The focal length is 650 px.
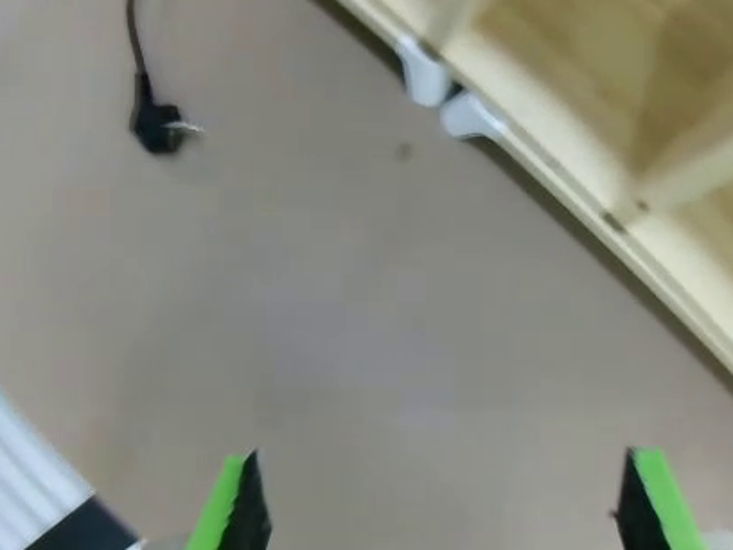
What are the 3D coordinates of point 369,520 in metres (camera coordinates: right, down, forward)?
(0.000, 0.181, 0.458)

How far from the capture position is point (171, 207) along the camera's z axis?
1.573ft

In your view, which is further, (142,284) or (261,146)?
(261,146)

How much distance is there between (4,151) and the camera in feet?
1.534

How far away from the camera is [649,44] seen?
0.481 meters

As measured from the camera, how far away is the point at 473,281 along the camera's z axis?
1.643ft

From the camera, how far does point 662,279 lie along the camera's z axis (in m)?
0.468

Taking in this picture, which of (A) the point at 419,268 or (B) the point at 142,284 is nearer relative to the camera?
(B) the point at 142,284

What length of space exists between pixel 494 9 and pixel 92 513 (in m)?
0.564

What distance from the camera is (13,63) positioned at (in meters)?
0.481

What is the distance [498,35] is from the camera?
0.464 meters

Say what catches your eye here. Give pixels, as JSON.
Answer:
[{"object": "cable", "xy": [132, 13]}]

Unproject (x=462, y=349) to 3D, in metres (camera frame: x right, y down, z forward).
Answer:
(0.073, 0.057, 0.490)

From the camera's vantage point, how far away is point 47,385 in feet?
1.453

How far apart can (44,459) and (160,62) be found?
15.10 inches

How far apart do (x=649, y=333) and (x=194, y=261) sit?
0.375 meters

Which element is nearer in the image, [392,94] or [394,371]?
[394,371]

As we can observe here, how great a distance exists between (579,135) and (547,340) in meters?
0.163
